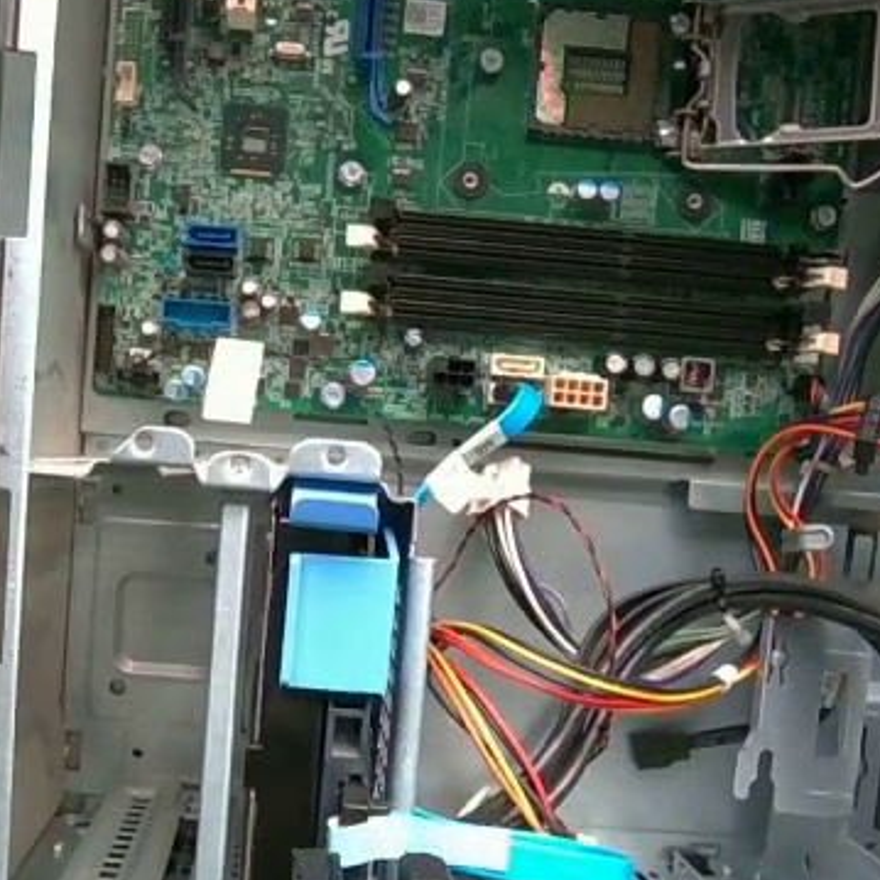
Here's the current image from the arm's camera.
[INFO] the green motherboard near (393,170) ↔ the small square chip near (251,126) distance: 0.049 m
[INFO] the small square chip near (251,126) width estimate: 0.021 m
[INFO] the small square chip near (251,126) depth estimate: 0.316 m
